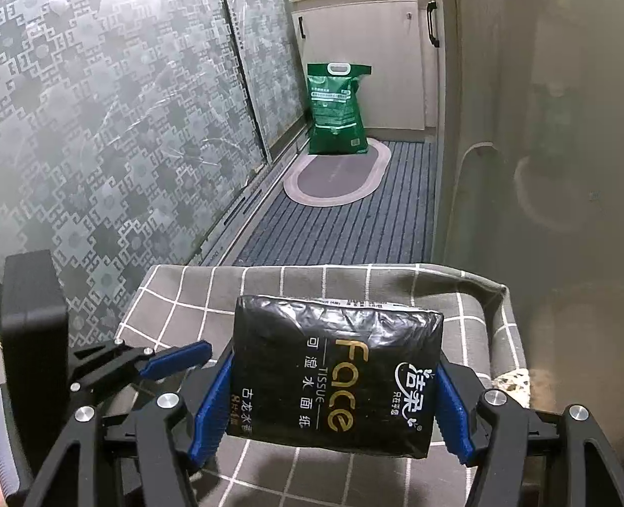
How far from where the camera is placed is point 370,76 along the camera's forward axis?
1152 millimetres

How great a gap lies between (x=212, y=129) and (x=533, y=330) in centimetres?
87.8

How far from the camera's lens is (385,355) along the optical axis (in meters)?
0.09

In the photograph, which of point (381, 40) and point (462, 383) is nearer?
point (462, 383)

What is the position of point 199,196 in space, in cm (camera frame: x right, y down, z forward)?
(-31.2, -15.9, 80.6)

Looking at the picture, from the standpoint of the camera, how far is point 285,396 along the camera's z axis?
0.307 ft

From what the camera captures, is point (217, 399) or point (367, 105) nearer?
point (217, 399)

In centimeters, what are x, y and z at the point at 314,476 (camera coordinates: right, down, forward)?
(0.0, 12.5, 14.0)

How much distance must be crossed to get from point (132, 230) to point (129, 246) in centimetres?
3.7

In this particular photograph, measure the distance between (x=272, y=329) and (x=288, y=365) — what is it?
0.01 metres

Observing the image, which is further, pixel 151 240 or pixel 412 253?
pixel 412 253

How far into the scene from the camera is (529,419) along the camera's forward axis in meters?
0.06

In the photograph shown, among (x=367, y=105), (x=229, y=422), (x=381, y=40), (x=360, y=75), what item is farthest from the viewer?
(x=367, y=105)

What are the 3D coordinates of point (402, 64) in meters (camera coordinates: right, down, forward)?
(0.361, -0.786, 1.065)

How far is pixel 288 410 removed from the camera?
9.2 cm

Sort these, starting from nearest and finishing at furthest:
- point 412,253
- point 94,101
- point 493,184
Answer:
point 493,184 < point 94,101 < point 412,253

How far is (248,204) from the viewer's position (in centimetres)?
102.2

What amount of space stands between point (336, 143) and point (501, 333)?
1.24 m

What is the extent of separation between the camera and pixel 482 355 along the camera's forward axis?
16.2 centimetres

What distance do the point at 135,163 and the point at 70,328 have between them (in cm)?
37.3

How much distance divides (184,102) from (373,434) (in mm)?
822

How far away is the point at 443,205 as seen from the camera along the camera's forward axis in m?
0.51

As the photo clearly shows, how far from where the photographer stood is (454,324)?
18.1 cm
